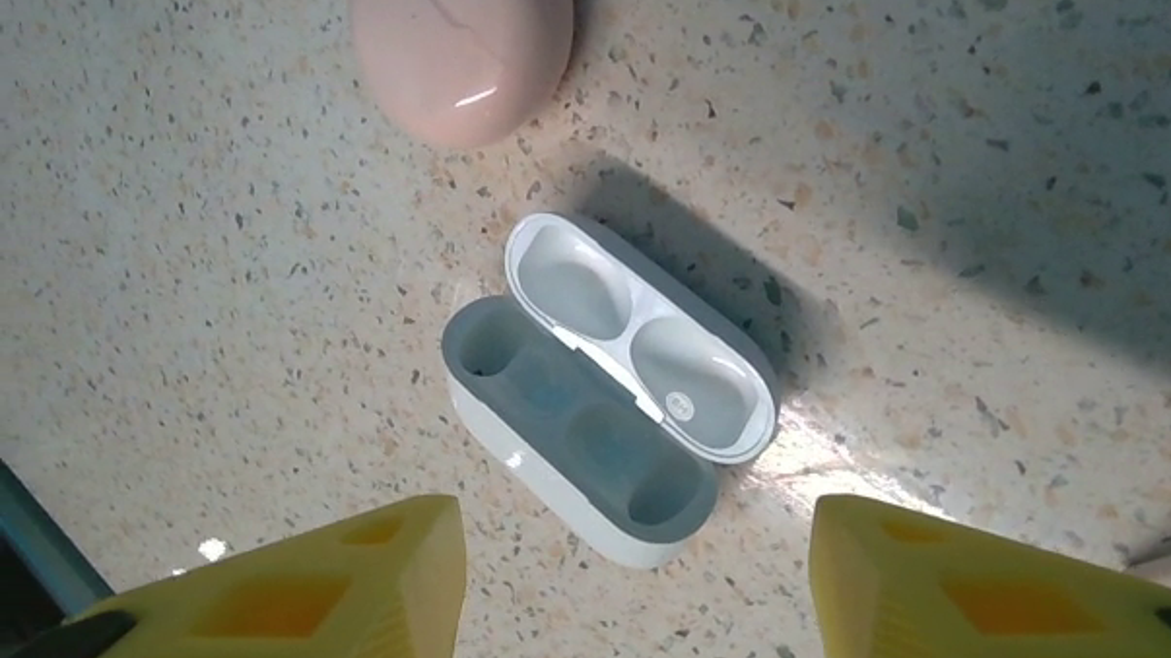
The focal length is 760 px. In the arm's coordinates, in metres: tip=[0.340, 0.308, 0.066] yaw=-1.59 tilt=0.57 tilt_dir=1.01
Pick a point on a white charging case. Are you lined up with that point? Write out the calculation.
White charging case: at (604, 426)
Going straight down, the gripper lands at: (758, 408)
Error right in the picture ~ -0.027 m
Error up in the picture ~ -0.006 m
Picture right, in the arm's axes = (cos(yaw), sin(yaw)) = (cos(-1.59), sin(-1.59)) = (-0.019, -1.000)
Picture up, in the arm's axes = (-sin(yaw), cos(yaw)) = (1.000, -0.019)
Move = error right * picture right + error up * picture up = -0.027 * (-0.019, -1.000) + (-0.006) * (1.000, -0.019) = (-0.005, 0.027) m
Goal = tip + move = (0.340, 0.308) + (-0.005, 0.027) = (0.335, 0.335) m
Distance to move = sqrt((-0.005)**2 + 0.027**2) = 0.027 m
Lined up (within 0.02 m)? 0.027 >= 0.02, so no
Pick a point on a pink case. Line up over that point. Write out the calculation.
Pink case: at (463, 12)
Going straight down, the gripper lands at: (758, 408)
Error right in the picture ~ -0.051 m
Error up in the picture ~ 0.068 m
Picture right, in the arm's axes = (cos(yaw), sin(yaw)) = (cos(-1.59), sin(-1.59)) = (-0.019, -1.000)
Picture up, in the arm's axes = (-sin(yaw), cos(yaw)) = (1.000, -0.019)
Move = error right * picture right + error up * picture up = -0.051 * (-0.019, -1.000) + 0.068 * (1.000, -0.019) = (0.069, 0.050) m
Goal = tip + move = (0.340, 0.308) + (0.069, 0.050) = (0.409, 0.358) m
Distance to move = sqrt(0.069**2 + 0.050**2) = 0.085 m
Already lined up (within 0.02 m)? 0.085 >= 0.02, so no
